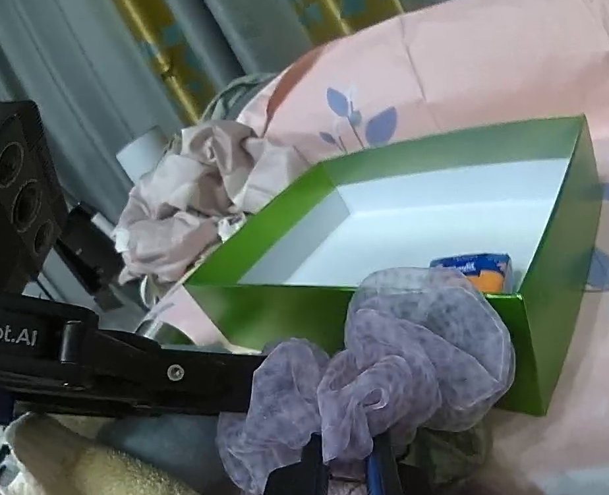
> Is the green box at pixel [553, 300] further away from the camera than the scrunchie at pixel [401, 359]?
Yep
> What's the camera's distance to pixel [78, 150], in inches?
56.8 inches or so.
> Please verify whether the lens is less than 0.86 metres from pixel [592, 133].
Yep
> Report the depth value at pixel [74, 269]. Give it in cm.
Depth: 224.6 centimetres.
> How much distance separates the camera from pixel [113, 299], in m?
Roughly 2.255 metres from the viewpoint.
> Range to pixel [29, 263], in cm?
About 15.4 centimetres.
